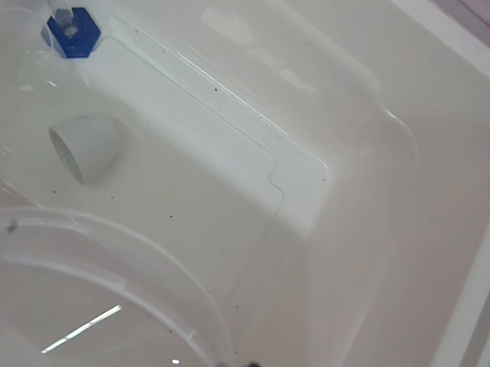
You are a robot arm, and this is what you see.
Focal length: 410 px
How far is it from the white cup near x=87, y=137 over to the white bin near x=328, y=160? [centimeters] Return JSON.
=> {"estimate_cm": 19.7}
